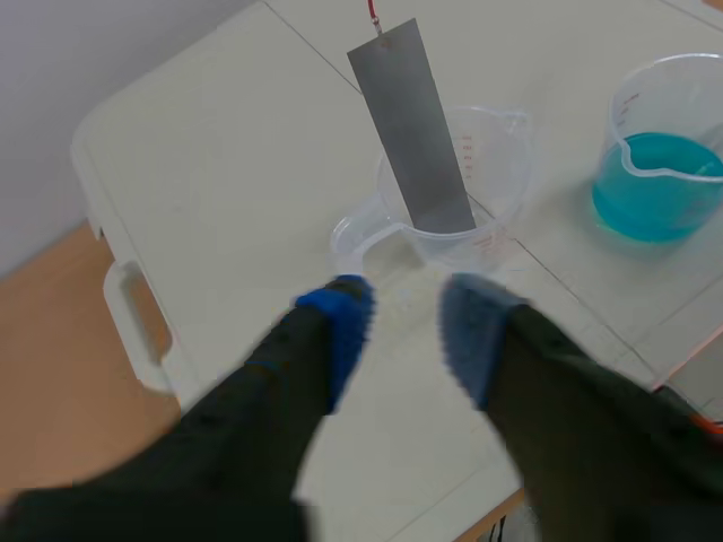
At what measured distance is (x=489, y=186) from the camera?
0.334 meters

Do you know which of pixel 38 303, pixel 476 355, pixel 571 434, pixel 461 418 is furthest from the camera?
pixel 38 303

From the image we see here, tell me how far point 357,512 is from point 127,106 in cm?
46.6

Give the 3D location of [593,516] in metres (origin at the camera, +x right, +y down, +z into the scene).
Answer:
(0.043, 0.044, 0.082)

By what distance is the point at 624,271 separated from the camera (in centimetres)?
29.5

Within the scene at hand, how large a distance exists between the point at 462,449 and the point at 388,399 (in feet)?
0.185

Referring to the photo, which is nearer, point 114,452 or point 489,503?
point 489,503

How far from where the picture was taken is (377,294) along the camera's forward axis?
32.7 centimetres

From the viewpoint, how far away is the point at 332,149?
0.391 metres

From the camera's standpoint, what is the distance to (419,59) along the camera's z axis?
25.7 centimetres

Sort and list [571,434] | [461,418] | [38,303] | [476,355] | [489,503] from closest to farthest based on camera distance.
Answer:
[571,434] → [476,355] → [489,503] → [461,418] → [38,303]

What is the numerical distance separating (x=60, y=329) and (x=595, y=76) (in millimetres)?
741

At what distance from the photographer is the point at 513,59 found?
38.8 centimetres

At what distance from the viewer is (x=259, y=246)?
1.204 feet

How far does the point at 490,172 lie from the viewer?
12.30 inches

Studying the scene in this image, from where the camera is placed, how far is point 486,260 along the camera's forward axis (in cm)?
31.9

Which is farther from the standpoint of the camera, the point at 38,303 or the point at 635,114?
the point at 38,303

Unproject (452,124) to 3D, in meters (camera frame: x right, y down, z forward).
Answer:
(0.055, -0.098, 0.281)

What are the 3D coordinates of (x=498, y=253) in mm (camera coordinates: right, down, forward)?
(96, -19, 319)

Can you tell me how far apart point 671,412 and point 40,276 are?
0.844m

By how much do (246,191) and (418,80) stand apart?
0.194 meters

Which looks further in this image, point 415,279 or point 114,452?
point 114,452

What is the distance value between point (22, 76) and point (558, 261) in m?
0.646
